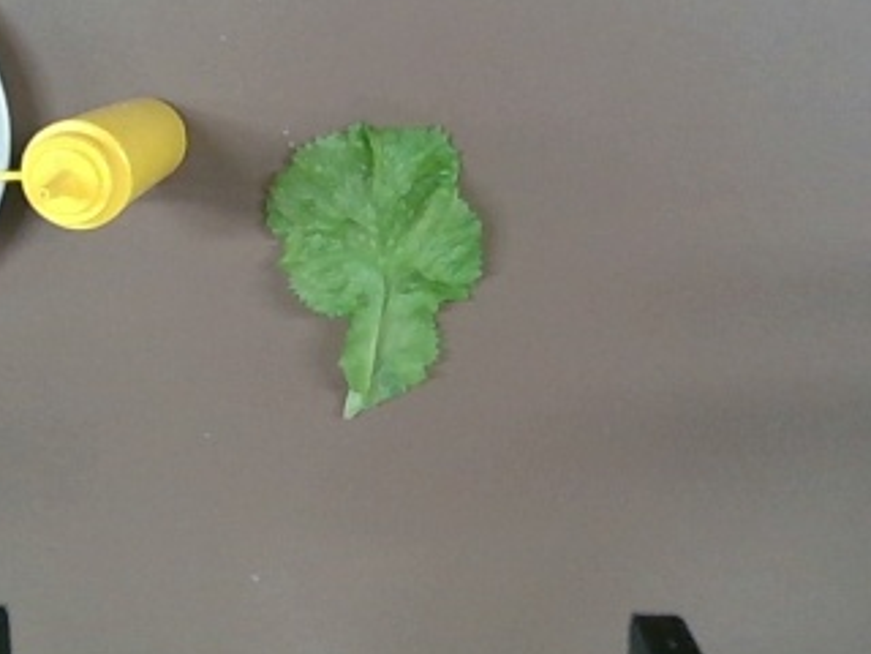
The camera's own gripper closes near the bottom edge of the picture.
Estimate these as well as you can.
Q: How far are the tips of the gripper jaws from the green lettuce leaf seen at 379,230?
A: approx 42.5 centimeters
